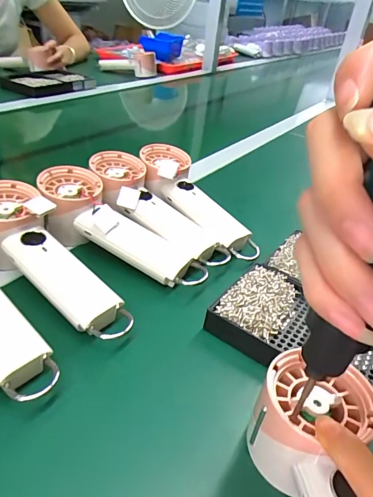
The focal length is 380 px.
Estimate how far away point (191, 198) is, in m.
0.421
